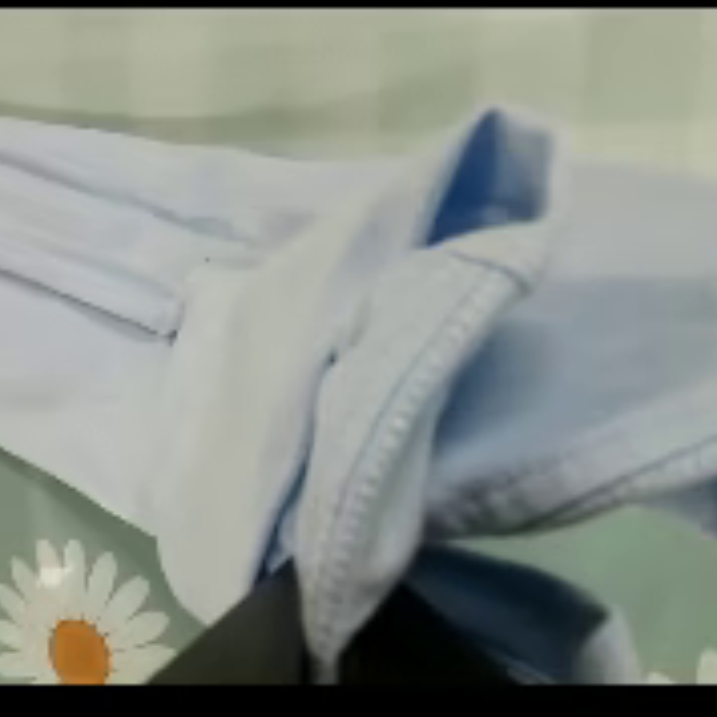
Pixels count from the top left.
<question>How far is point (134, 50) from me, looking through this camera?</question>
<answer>0.417 meters</answer>
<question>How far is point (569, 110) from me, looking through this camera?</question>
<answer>0.352 meters</answer>
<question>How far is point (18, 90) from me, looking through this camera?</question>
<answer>0.443 meters</answer>
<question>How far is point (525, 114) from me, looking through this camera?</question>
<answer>0.358 meters</answer>
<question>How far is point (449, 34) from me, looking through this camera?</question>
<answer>0.364 meters</answer>
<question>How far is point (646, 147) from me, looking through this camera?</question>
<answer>0.343 meters</answer>
